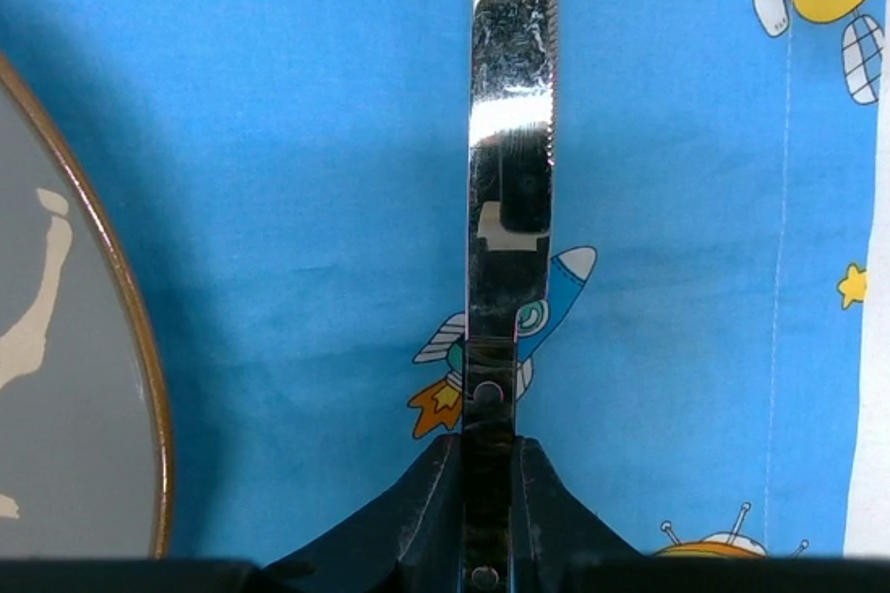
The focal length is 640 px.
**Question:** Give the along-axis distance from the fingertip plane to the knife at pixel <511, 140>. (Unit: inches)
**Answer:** Approx. 1.0 inches

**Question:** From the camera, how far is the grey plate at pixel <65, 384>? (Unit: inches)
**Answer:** Approx. 4.5 inches

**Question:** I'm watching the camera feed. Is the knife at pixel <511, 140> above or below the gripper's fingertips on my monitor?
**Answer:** Above

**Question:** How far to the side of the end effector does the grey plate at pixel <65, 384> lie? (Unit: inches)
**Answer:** Left 3.0 inches

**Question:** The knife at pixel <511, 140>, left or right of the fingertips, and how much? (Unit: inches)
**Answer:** Right 0.2 inches

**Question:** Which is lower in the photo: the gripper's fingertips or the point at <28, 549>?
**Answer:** The point at <28, 549>

